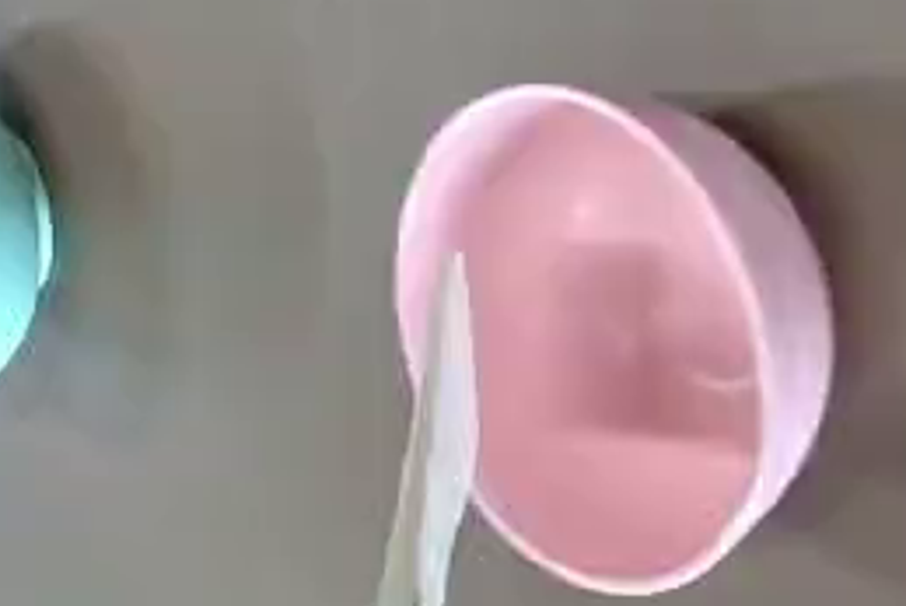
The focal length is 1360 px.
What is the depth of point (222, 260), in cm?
54.4
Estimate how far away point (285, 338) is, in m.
0.517
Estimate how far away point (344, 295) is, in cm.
48.2
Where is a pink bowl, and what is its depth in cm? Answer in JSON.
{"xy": [641, 267], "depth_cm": 35.0}
